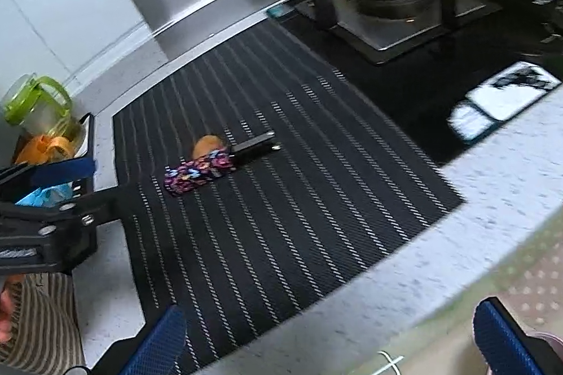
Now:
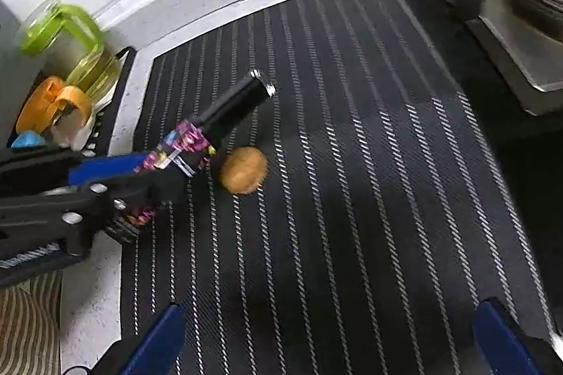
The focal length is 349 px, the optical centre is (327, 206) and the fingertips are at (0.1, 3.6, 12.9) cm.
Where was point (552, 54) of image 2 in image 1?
[391, 28]
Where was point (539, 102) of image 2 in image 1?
[385, 56]
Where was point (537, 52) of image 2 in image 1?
[379, 30]
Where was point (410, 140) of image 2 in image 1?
[309, 103]
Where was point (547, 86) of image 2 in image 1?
[388, 46]
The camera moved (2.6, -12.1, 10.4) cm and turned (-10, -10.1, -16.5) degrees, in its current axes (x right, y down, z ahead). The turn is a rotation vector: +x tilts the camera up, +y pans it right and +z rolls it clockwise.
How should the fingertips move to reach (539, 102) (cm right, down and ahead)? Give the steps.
In image 1: (385, 56)
Lens distortion: large, but it mostly cancels out here
Without the rotation = (385, 56) rotated by (10, 10.1, 16.5) degrees = (517, 3)
Shift in y = 3 − 102 = -99 px
Pixels from centre = 3 − 206 = -203 px
Depth = (focal length × move down − pixels from centre × move ahead) / shift = (349 × (-12.1) − (-203) × 10.4) / (-99) = (-4222.9 − (-2111.2)) / (-99) = -2111.7 / (-99) = 21.3 cm
Right of the camera ≈ 15.6 cm
Down from the camera ≈ -7.6 cm
From the fingertips = (right, down, depth) − fingertips = (15.6, -7.6, 21.3) − (0.1, 3.6, 12.9) = (15.5, -11.2, 8.4) cm
Between the fingers? no
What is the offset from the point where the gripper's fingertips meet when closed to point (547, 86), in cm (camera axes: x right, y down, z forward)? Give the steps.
In image 1: (388, 46)
Lens distortion: large, but it mostly cancels out here
Without the rotation = (388, 46) rotated by (10, 10.1, 16.5) degrees = (525, -9)
Shift in y = -9 − 86 = -95 px
Pixels from centre = -9 − 206 = -215 px
Depth = (focal length × move down − pixels from centre × move ahead) / shift = (349 × (-12.1) − (-215) × 10.4) / (-95) = (-4222.9 − (-2236)) / (-95) = -1986.9 / (-95) = 20.9 cm
Right of the camera ≈ 16.3 cm
Down from the camera ≈ -8.9 cm
From the fingertips = (right, down, depth) − fingertips = (16.3, -8.9, 20.9) − (0.1, 3.6, 12.9) = (16.2, -12.5, 8.0) cm
Between the fingers? no
